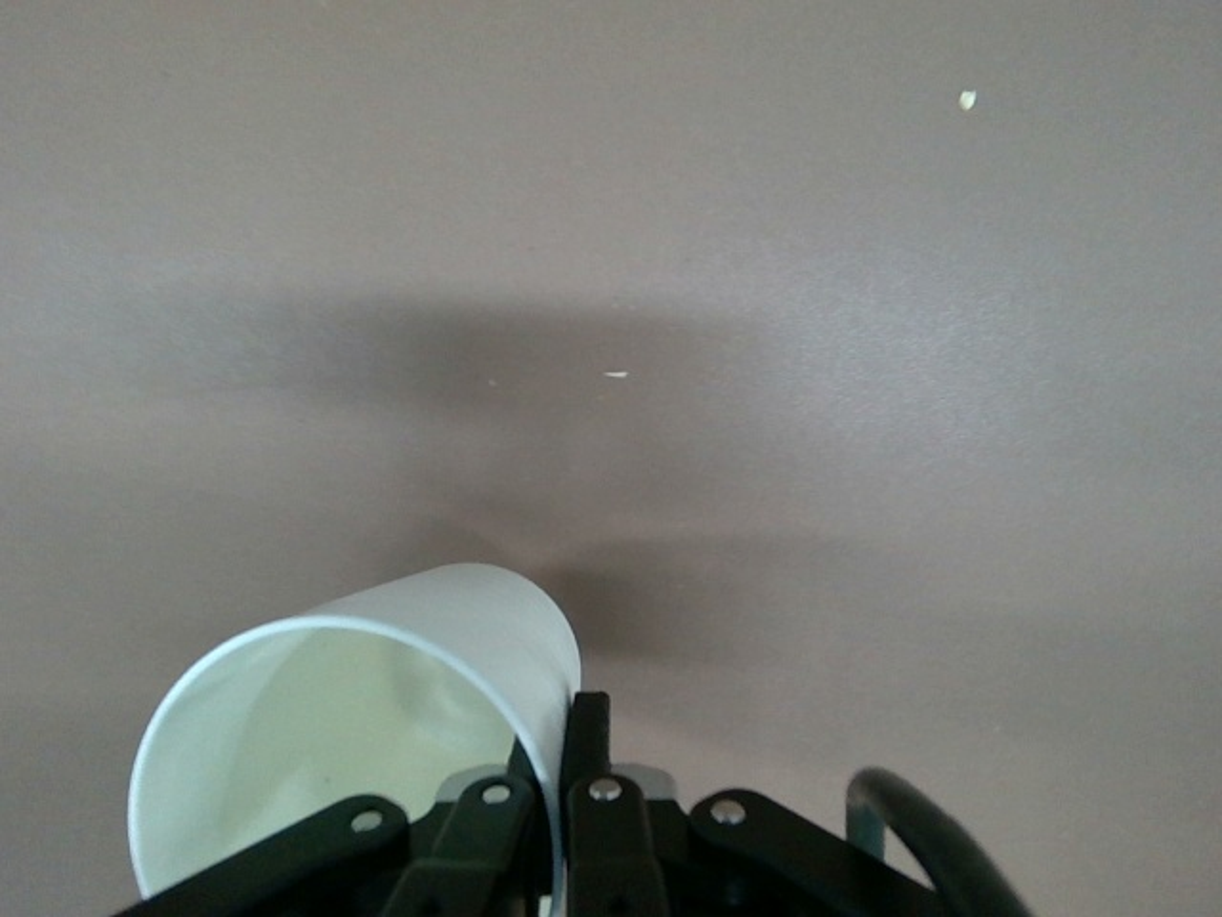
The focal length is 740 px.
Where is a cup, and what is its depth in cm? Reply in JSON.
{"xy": [409, 682], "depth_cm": 20.4}
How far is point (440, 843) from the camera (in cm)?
10.2
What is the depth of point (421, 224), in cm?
22.5
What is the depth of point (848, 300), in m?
0.22
